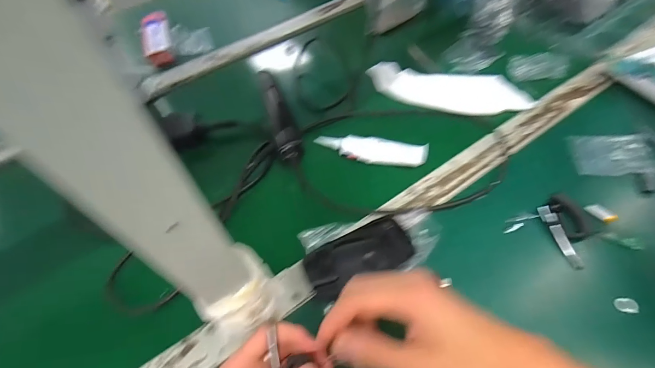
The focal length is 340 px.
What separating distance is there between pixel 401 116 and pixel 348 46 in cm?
19.6

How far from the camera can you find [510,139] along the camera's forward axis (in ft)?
1.47

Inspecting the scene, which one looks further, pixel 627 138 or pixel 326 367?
pixel 627 138

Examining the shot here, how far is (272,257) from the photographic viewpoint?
1.463ft

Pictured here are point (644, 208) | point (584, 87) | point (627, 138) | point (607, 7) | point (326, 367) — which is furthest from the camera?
point (607, 7)

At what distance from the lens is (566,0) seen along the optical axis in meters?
0.59

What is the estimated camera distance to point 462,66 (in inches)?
22.29

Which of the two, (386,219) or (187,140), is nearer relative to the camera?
(386,219)

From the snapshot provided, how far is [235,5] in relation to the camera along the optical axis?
93.6 cm

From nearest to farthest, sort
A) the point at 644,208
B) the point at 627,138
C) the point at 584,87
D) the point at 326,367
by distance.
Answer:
1. the point at 326,367
2. the point at 644,208
3. the point at 627,138
4. the point at 584,87

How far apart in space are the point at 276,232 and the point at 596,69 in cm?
54.0

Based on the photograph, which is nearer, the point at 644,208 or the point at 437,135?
the point at 644,208

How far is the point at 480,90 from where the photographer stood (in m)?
0.52

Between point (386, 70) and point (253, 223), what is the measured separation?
0.32m

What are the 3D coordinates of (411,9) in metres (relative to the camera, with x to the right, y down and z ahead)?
(0.160, -0.332, 0.643)

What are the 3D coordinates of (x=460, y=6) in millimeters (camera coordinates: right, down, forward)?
(293, -393, 749)

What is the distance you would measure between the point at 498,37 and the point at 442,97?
0.618 ft

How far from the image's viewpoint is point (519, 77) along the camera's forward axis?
535 millimetres

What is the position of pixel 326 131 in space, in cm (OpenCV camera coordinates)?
(-0.1, -7.9, 51.4)

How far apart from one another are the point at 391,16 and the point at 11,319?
897 millimetres

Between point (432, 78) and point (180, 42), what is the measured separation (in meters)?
0.46

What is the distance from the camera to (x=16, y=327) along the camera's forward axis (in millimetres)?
633

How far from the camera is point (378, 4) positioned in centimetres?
62.0
